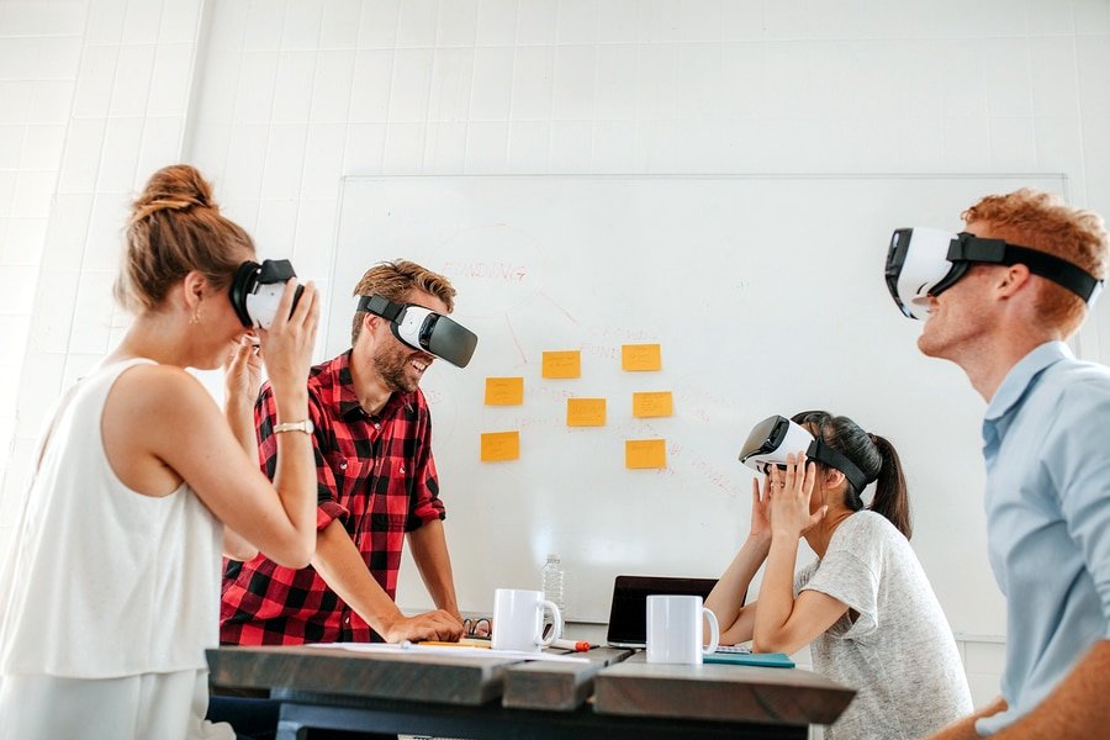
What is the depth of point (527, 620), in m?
1.395
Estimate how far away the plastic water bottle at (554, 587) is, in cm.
263.6
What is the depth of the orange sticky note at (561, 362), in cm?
279.1
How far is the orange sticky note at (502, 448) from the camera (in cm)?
275.9
